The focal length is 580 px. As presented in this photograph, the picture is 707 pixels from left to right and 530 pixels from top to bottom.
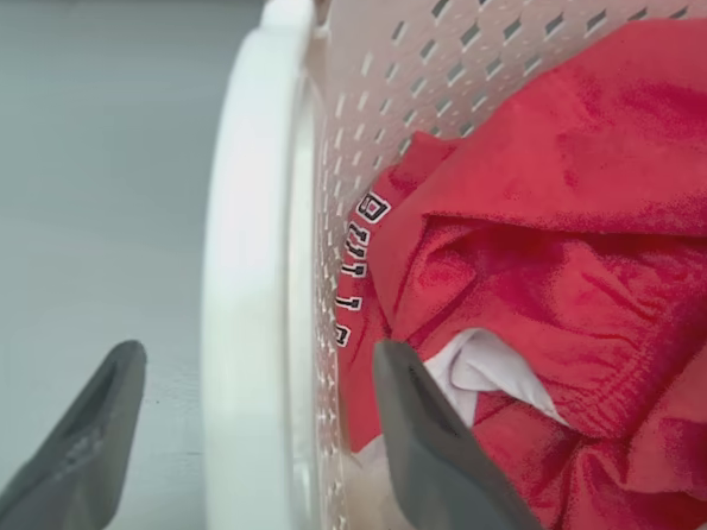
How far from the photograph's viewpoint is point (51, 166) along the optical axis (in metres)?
0.259

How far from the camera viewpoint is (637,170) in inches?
6.24

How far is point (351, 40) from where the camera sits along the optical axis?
5.48 inches

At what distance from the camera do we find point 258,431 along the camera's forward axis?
0.229ft

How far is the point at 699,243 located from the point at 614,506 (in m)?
0.071

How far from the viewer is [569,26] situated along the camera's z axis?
0.180m

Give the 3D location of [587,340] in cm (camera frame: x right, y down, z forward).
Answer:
(5.9, 2.0, 15.6)

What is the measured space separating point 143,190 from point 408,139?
0.433ft

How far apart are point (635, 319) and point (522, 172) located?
0.047 metres

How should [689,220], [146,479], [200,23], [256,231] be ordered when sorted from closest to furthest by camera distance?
[256,231] < [689,220] < [146,479] < [200,23]

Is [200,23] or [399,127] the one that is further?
[200,23]

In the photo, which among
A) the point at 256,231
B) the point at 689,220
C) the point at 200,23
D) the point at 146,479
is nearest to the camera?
the point at 256,231

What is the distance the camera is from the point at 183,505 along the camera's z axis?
0.742 feet

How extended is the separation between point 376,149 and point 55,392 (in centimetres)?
16.8

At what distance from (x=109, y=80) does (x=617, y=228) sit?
0.229 m

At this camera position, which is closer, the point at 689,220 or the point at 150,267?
the point at 689,220

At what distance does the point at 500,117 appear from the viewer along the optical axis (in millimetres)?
175

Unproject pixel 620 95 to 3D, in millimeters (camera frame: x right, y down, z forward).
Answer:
(69, -44, 170)

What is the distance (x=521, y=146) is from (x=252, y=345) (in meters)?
0.117

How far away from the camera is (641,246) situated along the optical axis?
16.3 centimetres

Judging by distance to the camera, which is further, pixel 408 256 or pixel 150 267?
pixel 150 267

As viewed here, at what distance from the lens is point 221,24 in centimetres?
28.6

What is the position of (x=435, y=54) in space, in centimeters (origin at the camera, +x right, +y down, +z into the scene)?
(2.2, -5.7, 17.3)
